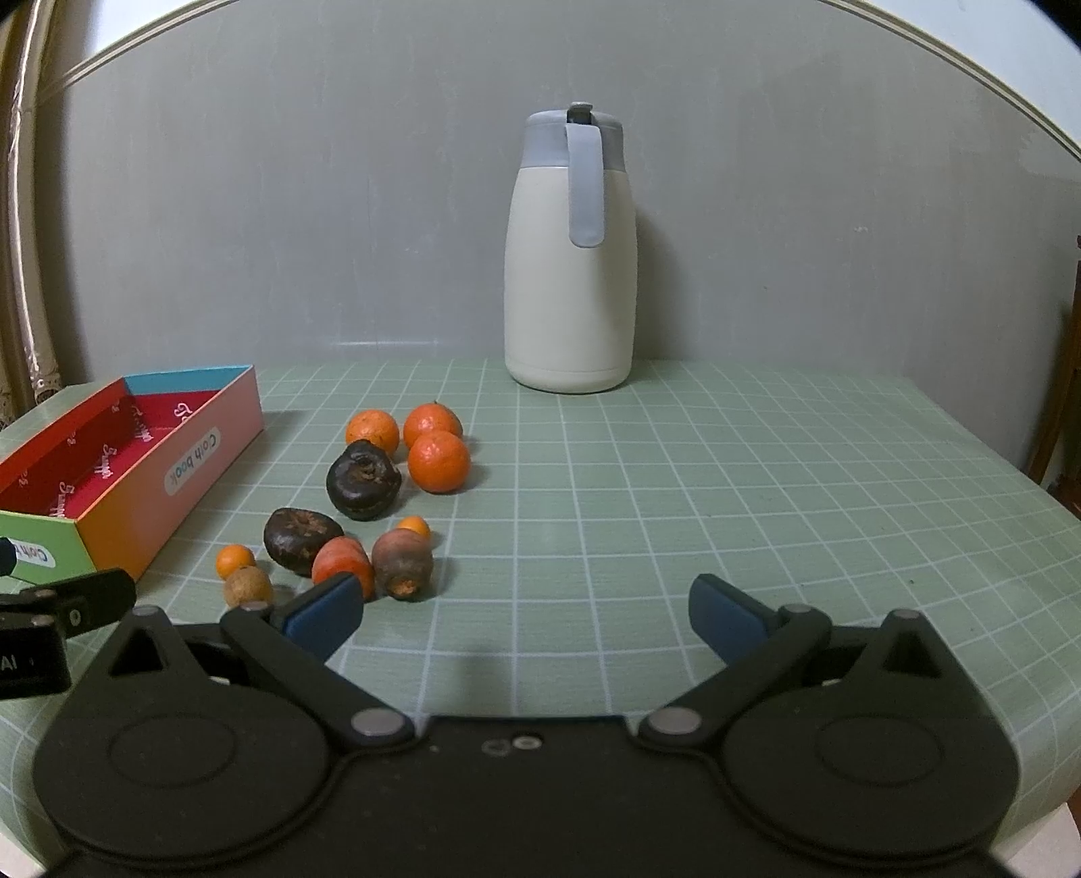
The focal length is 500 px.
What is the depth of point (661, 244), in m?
0.519
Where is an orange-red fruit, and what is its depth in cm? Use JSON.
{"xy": [437, 455], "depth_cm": 30.4}
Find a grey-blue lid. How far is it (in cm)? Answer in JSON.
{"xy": [546, 129], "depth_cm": 36.6}
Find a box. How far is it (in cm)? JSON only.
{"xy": [133, 434], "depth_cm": 38.0}
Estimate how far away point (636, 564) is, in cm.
25.7
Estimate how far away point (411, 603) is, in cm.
23.1
